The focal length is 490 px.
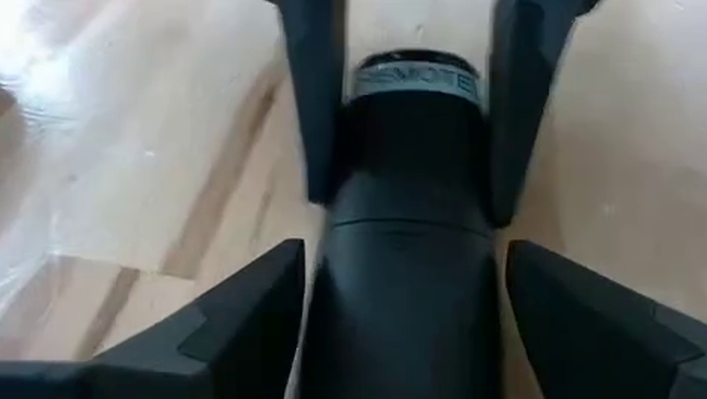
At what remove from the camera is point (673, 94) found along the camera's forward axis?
6.43 inches

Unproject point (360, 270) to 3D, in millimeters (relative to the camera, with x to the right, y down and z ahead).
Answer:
(1, 14, 99)

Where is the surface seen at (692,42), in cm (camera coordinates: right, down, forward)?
(12.9, -5.9, 17.9)

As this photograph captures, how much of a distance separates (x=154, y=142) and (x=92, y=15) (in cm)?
8.0

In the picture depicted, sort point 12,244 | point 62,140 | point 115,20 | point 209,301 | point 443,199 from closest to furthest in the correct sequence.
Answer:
point 209,301
point 443,199
point 12,244
point 62,140
point 115,20

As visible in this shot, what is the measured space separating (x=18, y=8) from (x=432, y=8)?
0.17m

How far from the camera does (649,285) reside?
12.3 centimetres

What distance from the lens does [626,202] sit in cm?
13.8

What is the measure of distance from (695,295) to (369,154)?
90 millimetres

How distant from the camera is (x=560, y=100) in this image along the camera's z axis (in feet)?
0.53

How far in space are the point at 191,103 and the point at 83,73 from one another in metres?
0.04

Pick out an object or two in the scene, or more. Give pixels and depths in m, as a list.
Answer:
- black remote (405,249): 0.099 m

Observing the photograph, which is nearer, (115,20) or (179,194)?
(179,194)

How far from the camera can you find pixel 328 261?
105 millimetres

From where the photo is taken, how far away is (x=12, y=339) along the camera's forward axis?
116 mm

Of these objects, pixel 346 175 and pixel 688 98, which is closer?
pixel 346 175

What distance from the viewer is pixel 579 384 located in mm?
79

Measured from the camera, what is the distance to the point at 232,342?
0.07 meters
